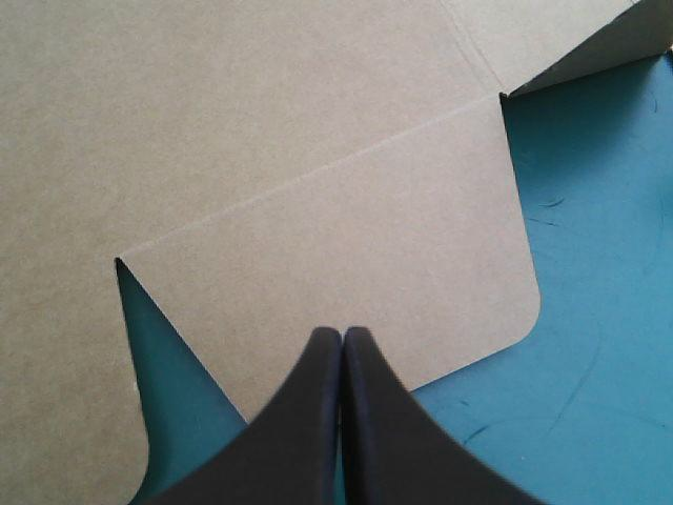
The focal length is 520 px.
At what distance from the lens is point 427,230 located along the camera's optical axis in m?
0.228

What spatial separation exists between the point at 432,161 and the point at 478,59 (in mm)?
62

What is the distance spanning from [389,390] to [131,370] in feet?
0.509

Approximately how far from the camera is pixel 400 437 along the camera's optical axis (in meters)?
0.076

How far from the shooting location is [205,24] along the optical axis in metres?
0.268

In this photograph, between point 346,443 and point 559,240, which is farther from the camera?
point 559,240

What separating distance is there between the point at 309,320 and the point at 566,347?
0.342 feet

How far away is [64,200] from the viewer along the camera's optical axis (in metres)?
0.236

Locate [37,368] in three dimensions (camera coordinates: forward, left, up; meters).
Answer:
(0.212, 0.121, -0.057)

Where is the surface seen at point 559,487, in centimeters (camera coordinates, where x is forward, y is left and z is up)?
(19.5, -8.3, -9.6)

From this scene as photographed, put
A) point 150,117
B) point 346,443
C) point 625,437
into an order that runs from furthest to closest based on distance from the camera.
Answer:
point 150,117, point 625,437, point 346,443

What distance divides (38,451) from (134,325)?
5.7cm

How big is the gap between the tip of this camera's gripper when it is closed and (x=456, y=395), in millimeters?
102

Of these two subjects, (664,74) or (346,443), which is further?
(664,74)

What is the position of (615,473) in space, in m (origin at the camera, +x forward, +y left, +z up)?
(0.196, -0.105, -0.092)

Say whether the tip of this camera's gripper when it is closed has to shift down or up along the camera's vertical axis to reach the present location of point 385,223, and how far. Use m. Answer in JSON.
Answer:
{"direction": "up", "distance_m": 0.034}

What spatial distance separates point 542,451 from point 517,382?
0.085ft

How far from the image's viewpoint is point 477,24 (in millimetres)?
265

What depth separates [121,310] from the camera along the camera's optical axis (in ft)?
0.720

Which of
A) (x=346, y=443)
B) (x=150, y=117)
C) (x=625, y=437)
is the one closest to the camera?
(x=346, y=443)

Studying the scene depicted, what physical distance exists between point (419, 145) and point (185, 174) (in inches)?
4.29

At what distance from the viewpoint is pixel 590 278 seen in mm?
221

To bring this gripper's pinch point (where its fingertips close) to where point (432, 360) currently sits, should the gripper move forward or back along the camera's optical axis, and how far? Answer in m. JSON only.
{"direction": "forward", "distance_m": 0.088}

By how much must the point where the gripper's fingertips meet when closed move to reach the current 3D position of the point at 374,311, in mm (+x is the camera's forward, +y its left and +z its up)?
(95, -15, -3)

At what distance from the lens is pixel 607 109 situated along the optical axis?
24.8 centimetres

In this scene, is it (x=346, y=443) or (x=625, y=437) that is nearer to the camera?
(x=346, y=443)

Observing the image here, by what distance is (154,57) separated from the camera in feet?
0.859
